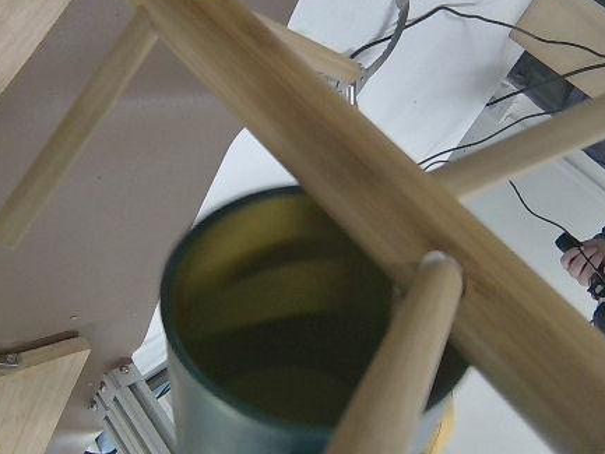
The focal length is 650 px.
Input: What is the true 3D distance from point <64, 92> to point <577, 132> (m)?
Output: ~0.288 metres
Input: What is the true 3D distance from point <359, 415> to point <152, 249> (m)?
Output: ~0.456 metres
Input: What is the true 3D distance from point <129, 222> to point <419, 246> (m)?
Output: ~0.374 metres
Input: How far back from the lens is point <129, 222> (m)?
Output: The depth is 0.485 metres.
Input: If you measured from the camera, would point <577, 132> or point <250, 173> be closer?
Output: Point <577, 132>, by the look of it.
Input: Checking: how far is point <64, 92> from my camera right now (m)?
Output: Depth: 0.358 metres.
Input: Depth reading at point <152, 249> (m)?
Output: Depth: 0.532 metres.
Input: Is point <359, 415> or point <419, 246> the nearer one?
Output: Point <359, 415> is closest.
